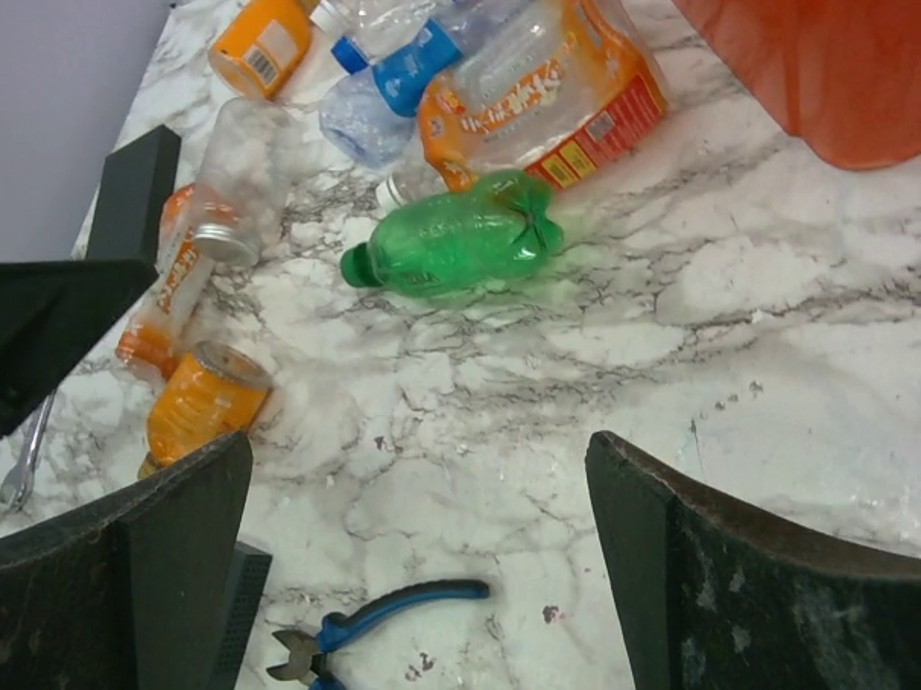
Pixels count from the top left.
Prompt: If this photo were rotated a quarter turn anticlockwise, which part would the orange bin @ (x=827, y=64) end up in, bottom or top?
Response: Top.

Prompt: A puck slides from the orange bin @ (x=827, y=64) horizontally toward the left border of the image. Will it go over the image's central vertical line?
Response: Yes.

Prompt: If the image is covered over from the bottom upward, is the blue-capped bottle @ (x=368, y=113) hidden before the green bottle @ (x=453, y=242)?
Response: No.

